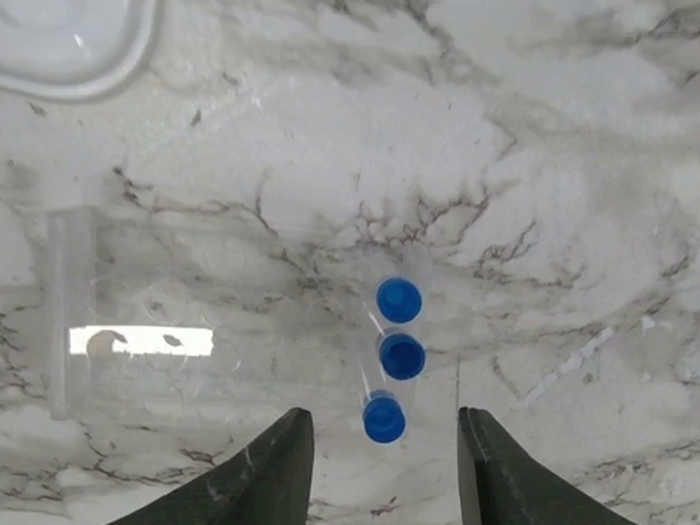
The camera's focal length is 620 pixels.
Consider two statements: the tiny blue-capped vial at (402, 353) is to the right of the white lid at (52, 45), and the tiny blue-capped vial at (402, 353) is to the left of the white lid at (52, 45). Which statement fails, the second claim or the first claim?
The second claim
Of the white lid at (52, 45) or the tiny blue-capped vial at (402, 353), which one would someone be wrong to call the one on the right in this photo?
The white lid
